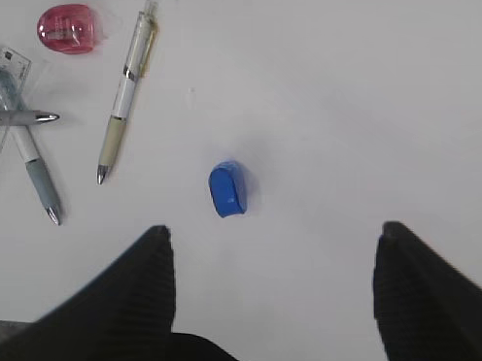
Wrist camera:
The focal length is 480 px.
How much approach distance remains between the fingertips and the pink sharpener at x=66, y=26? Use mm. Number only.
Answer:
274
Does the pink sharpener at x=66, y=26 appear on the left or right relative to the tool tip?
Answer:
left
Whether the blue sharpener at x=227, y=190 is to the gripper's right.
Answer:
no
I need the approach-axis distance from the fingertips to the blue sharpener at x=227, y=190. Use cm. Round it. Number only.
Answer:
19
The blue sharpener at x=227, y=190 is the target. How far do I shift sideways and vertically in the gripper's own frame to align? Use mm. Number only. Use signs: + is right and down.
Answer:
(-27, 99)
